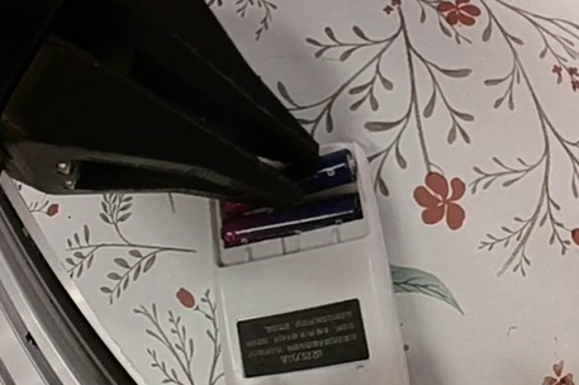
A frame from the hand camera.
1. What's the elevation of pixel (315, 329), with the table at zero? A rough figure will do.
~2cm
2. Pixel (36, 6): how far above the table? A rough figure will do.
~10cm
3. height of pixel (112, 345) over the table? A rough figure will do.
~0cm
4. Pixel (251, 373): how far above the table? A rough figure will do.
~2cm
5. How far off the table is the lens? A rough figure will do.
~14cm
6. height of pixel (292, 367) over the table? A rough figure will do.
~2cm
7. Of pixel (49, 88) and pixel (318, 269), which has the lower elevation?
pixel (318, 269)
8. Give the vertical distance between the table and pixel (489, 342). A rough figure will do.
~0cm
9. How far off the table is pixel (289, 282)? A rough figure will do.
~2cm
